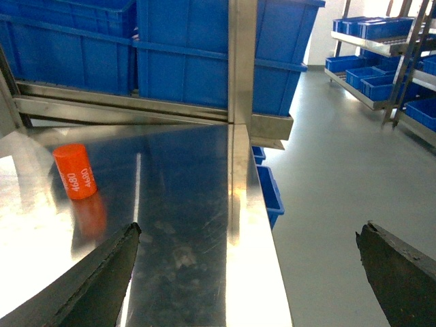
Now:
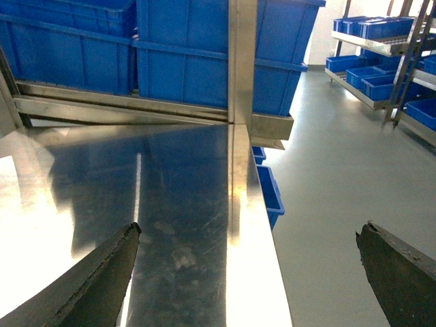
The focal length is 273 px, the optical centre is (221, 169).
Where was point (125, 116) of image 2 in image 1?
[124, 116]
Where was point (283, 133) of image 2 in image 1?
[283, 133]
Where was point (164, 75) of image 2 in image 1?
[164, 76]
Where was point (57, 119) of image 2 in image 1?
[57, 119]
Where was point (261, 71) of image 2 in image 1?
[260, 71]
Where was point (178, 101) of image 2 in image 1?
[178, 101]
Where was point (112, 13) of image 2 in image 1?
[112, 13]
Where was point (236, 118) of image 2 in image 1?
[236, 118]
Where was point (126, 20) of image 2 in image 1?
[126, 21]
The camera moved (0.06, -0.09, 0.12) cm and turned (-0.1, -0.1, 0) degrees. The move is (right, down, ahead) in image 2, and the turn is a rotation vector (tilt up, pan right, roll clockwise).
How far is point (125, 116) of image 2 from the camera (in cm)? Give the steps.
Same point in image 1: (124, 116)
Lens distortion: small
With the camera's turn undone = (124, 116) rotated by (0.1, 0.1, 0) degrees = (125, 116)
Disparity in x = 125 - 125 = 0 px, too small to triangulate
Depth by eye: about 74.4 cm
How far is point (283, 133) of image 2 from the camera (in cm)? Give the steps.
Same point in image 1: (283, 133)
Lens distortion: small
With the camera's turn undone = (283, 133) rotated by (0.1, 0.1, 0) degrees = (284, 133)
Disparity in x = 284 - 283 = 1 px, too small to triangulate
Depth by eye: about 82.0 cm
